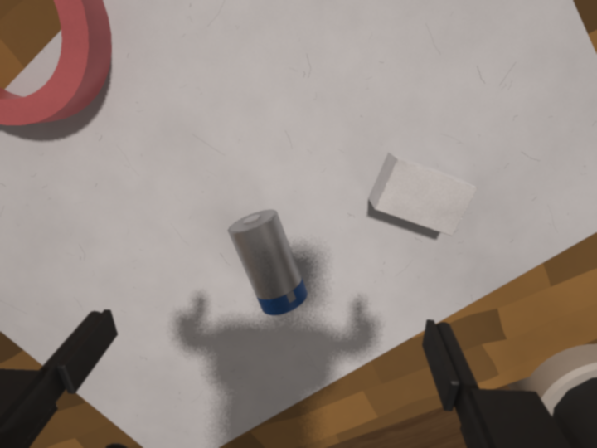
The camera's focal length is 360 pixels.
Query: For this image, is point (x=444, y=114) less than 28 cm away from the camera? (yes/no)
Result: Yes
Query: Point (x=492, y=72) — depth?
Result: Approximately 21.1 cm
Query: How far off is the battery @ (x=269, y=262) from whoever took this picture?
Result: Approximately 22.0 cm
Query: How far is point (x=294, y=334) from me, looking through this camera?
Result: Approximately 27.7 cm
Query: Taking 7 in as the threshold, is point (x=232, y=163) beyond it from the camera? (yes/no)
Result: Yes
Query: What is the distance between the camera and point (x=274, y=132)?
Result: Approximately 22.5 cm
